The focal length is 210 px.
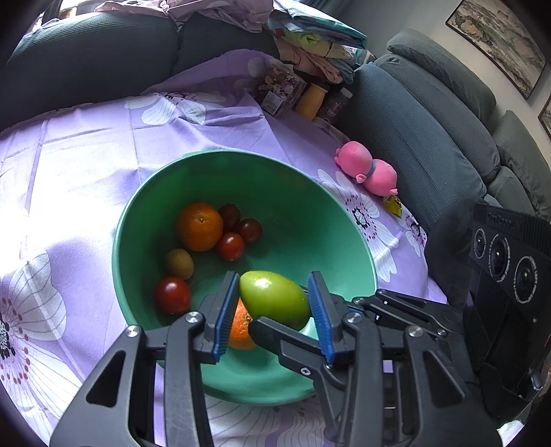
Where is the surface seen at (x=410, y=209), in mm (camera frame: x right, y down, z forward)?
(406, -47, 549)

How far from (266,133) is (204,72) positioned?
0.718 feet

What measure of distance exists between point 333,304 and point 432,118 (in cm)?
78.6

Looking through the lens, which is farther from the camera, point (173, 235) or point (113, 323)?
point (173, 235)

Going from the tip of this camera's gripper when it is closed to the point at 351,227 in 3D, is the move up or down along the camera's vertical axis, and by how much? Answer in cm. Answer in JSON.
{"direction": "up", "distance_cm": 3.3}

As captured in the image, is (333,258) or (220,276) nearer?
(220,276)

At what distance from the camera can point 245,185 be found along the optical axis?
0.210 metres

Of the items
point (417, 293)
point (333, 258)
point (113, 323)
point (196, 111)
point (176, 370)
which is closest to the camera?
point (176, 370)

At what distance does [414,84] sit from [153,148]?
34.09 inches

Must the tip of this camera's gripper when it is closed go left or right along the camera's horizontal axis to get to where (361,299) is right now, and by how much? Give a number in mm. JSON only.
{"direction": "right", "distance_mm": 56}

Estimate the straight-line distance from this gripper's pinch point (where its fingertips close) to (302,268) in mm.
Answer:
101

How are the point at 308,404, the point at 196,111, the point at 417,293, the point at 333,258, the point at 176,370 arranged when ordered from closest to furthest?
1. the point at 176,370
2. the point at 308,404
3. the point at 333,258
4. the point at 196,111
5. the point at 417,293

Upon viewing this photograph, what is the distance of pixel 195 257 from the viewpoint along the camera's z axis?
0.184m

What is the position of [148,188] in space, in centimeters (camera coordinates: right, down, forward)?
(-9.0, -2.6, 12.7)

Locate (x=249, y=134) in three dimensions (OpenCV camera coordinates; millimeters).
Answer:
(-48, -159, 346)

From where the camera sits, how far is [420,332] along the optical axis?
0.199ft

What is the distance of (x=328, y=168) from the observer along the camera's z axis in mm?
440

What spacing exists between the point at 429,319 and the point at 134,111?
456 mm

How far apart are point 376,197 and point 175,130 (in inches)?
18.87

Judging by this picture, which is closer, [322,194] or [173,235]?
[173,235]

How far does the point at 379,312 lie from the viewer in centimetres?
11.3

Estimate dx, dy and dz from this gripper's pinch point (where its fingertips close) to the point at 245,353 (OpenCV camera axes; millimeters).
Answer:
(-26, 74, 23)

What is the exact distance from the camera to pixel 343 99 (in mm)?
532

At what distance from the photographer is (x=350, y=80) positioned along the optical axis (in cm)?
53.6

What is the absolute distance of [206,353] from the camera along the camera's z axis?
2.43 inches

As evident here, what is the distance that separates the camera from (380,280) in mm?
295

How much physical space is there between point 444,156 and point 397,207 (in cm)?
25.4
